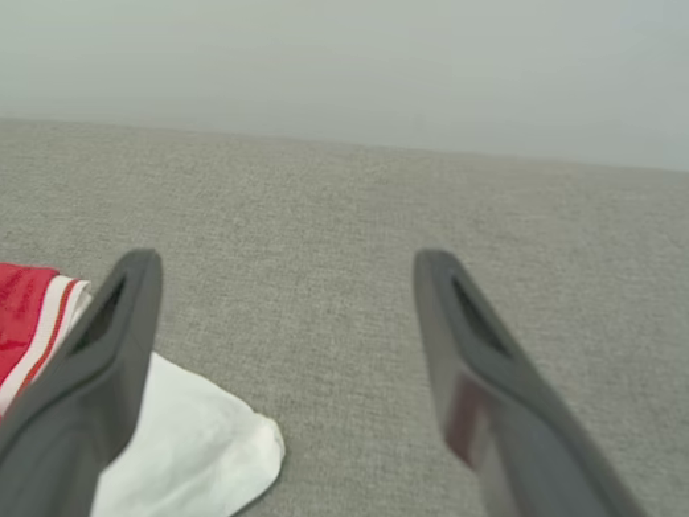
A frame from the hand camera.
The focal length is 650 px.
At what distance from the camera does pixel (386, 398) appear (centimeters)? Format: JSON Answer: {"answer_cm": 26.1}
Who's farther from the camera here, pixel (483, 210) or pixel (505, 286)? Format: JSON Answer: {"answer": "pixel (483, 210)"}
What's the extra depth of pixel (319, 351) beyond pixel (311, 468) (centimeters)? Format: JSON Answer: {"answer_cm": 4.2}
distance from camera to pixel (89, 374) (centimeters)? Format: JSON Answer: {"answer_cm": 7.9}
